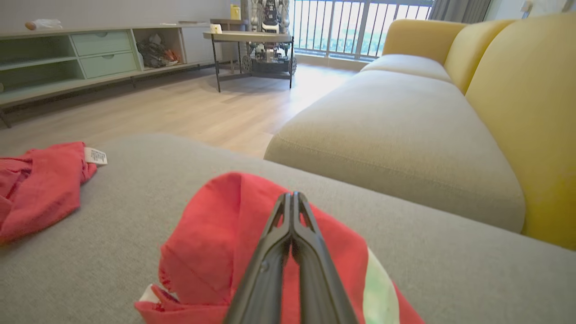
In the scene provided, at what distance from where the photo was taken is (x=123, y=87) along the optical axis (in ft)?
6.429

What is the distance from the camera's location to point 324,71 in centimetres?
271.3

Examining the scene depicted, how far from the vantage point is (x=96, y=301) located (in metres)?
0.172

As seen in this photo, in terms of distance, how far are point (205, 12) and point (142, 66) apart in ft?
3.433

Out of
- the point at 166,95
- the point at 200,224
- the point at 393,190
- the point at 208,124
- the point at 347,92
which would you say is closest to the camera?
the point at 200,224

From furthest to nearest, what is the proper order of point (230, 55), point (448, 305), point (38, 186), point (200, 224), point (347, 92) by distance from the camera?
point (230, 55), point (347, 92), point (38, 186), point (448, 305), point (200, 224)

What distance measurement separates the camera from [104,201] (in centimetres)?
27.1

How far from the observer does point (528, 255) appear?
23.1 cm

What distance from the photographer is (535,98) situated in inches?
19.92

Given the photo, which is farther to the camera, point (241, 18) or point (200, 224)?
point (241, 18)

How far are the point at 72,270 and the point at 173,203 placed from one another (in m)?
0.109

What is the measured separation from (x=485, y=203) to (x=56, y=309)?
1.930 feet

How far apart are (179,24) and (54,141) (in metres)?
1.341

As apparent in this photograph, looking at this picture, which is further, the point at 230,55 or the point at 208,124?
the point at 230,55

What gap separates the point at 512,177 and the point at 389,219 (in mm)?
344

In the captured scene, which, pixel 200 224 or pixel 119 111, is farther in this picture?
pixel 119 111

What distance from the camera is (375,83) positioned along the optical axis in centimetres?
94.8

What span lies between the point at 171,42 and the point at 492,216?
2.472 m

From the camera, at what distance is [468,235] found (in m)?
0.255

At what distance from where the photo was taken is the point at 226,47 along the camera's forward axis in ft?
8.025

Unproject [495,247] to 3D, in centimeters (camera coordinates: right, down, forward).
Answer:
(23.2, 9.8, 24.1)

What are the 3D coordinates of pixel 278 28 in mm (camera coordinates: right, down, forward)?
(-96, -1353, 2283)

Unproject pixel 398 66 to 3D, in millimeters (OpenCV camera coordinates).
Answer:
(651, -553, 1313)
